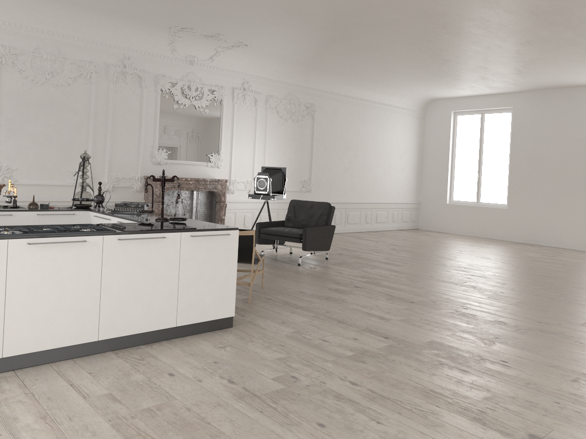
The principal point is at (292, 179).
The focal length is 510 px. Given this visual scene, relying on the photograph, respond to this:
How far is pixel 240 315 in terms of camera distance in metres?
4.88

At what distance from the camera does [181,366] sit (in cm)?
353

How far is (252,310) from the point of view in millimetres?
5069

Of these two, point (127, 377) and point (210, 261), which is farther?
point (210, 261)

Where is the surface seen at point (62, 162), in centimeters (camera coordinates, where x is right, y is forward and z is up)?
(-374, 819, 28)

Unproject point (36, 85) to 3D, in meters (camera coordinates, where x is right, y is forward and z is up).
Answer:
(-4.00, 7.89, 1.46)

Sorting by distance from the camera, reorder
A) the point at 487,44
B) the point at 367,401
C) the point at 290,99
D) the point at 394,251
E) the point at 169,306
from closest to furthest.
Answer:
the point at 367,401
the point at 169,306
the point at 487,44
the point at 394,251
the point at 290,99

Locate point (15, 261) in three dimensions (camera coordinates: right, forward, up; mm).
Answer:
(-1801, 3286, -536)

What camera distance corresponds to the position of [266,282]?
6.42 metres

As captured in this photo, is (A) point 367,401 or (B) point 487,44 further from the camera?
(B) point 487,44

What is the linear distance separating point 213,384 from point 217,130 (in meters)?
7.36

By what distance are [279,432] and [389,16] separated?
630cm

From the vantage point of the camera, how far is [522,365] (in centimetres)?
390

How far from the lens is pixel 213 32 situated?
8.88m

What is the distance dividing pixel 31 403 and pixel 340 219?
33.4ft

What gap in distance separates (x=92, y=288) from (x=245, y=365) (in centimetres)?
123

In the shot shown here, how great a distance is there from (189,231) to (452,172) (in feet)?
38.0

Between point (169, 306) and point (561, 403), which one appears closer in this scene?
point (561, 403)

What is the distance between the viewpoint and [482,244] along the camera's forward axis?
11.9 metres

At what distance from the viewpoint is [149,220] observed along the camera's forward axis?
184 inches

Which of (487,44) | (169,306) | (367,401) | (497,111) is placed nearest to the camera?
(367,401)

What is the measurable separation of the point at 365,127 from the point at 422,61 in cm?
326

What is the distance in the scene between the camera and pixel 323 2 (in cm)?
704
